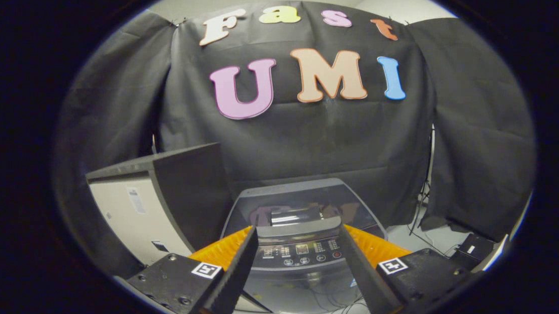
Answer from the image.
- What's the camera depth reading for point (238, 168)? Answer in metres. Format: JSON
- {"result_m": 0.735}
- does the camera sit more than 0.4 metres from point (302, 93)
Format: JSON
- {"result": true}
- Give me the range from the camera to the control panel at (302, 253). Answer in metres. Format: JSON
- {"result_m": 0.254}
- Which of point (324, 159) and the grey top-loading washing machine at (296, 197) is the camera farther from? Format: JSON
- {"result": "point (324, 159)"}
